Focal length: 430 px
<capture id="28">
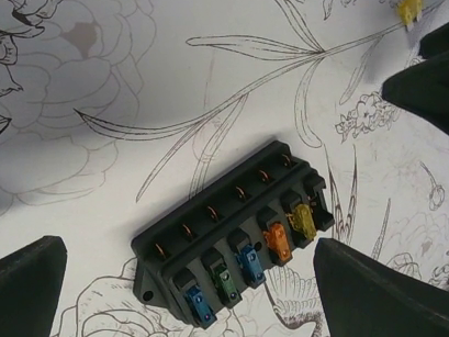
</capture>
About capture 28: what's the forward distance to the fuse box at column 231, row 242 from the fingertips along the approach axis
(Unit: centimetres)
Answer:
2.3 centimeters
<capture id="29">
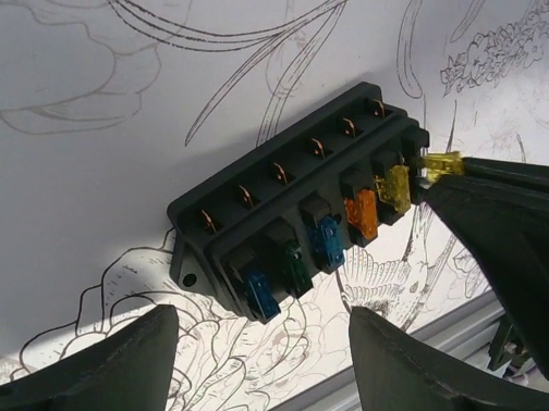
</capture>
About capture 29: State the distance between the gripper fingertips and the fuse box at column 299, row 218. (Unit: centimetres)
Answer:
3.8 centimeters
